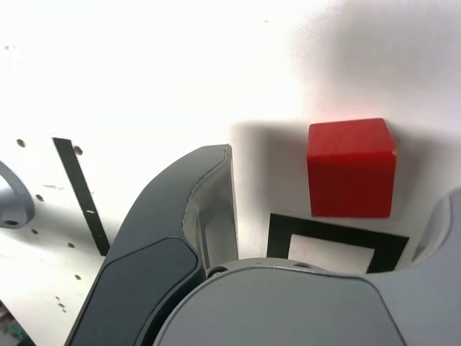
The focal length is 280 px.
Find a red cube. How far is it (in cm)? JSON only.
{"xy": [351, 154], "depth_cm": 12.6}
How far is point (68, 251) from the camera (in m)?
0.339
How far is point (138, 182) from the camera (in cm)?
24.0
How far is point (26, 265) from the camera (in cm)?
39.6
